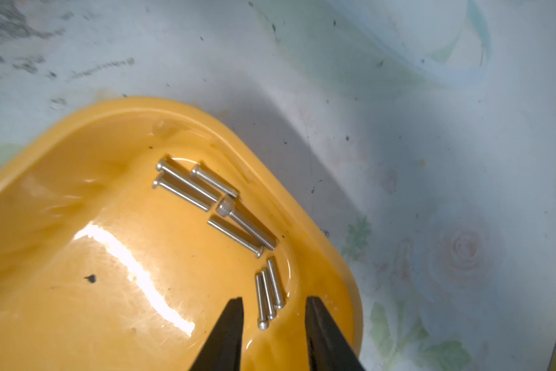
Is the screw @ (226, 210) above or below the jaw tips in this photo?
above
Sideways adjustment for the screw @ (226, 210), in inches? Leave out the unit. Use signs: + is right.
-1.2
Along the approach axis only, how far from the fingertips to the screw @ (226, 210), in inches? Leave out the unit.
2.5
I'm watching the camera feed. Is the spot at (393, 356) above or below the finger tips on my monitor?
below
